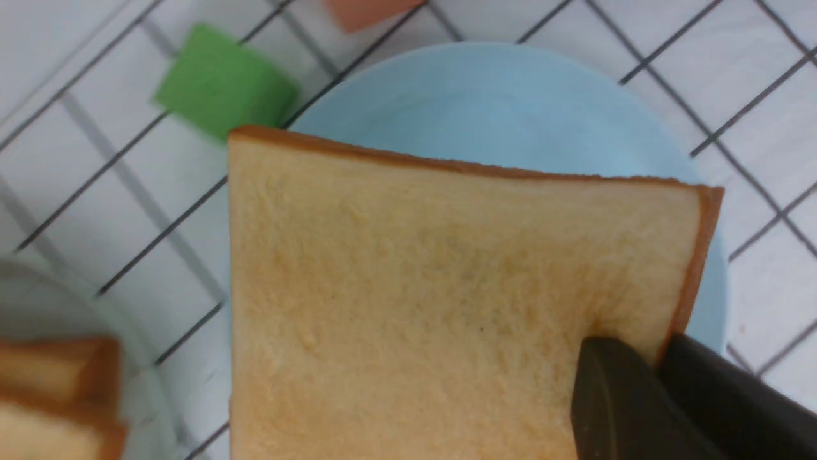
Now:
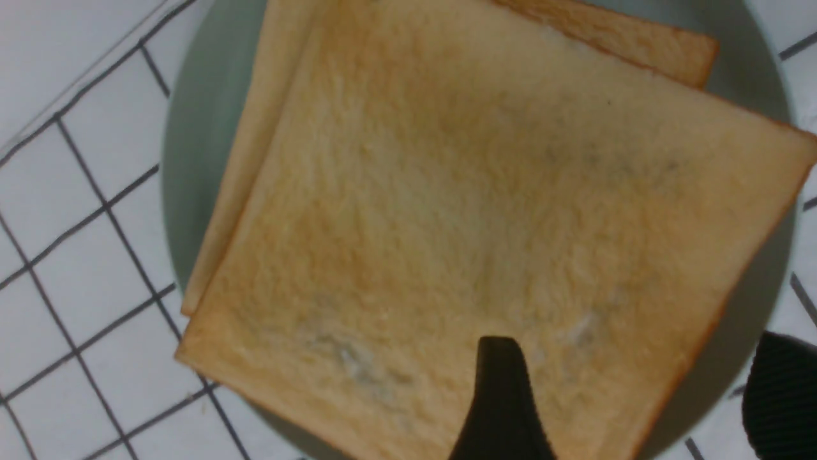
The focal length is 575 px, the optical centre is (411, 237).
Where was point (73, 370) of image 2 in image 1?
out of view
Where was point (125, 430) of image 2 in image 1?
out of view
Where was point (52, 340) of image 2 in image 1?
out of view
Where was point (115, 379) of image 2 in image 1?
out of view
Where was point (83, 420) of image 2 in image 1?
out of view
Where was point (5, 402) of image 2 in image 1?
out of view
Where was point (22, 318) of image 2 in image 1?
out of view
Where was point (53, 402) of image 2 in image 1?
out of view
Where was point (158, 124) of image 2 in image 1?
out of view
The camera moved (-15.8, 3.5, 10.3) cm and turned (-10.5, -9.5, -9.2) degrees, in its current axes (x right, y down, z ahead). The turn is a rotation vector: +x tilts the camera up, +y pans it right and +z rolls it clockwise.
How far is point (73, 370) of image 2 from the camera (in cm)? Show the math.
Match in image 1: out of view, so can't triangulate
Depth ≈ 23.3 cm
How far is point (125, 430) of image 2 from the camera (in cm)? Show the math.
Match in image 1: out of view, so can't triangulate
Depth ≈ 22.9 cm
